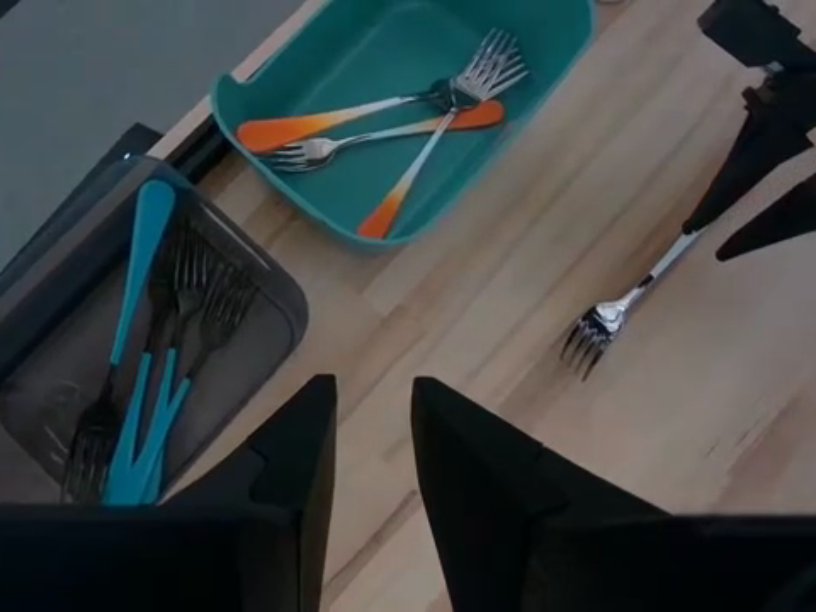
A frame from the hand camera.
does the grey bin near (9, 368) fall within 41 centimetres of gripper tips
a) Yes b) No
a
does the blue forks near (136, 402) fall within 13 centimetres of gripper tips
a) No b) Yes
a
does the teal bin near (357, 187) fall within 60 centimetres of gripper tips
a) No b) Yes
b
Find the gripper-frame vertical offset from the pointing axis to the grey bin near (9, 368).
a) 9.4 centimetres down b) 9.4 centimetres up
a
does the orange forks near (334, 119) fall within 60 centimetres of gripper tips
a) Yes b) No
a
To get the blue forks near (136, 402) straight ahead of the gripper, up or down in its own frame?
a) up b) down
b
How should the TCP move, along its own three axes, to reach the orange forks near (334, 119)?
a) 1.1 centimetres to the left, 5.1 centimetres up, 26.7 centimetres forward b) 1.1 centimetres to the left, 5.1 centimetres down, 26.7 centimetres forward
a
